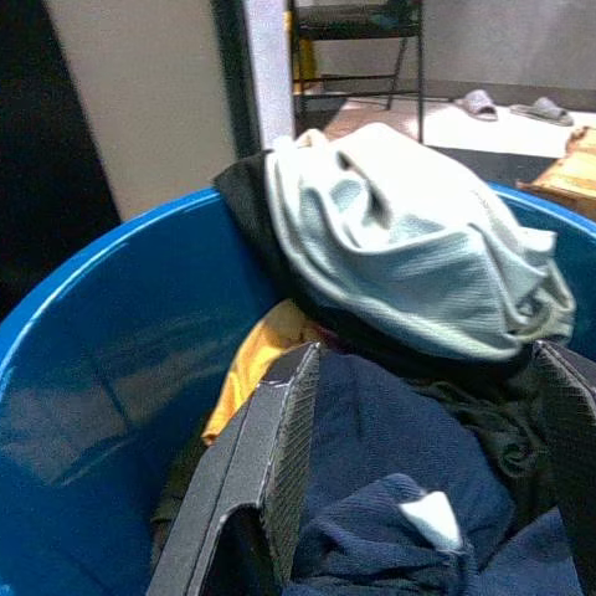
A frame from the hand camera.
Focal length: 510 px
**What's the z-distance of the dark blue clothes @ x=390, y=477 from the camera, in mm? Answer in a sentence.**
The distance from the camera to the dark blue clothes @ x=390, y=477 is 198 millimetres.

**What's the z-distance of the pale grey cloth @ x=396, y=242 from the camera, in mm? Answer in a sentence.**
The distance from the camera to the pale grey cloth @ x=396, y=242 is 246 millimetres.

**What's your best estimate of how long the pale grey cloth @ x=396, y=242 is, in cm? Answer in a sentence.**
A ruler laid along the pale grey cloth @ x=396, y=242 would read about 19.7 centimetres.

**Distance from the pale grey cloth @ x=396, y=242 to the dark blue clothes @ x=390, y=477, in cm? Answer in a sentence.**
Taking depth into account, the dark blue clothes @ x=390, y=477 and the pale grey cloth @ x=396, y=242 are 10.8 centimetres apart.

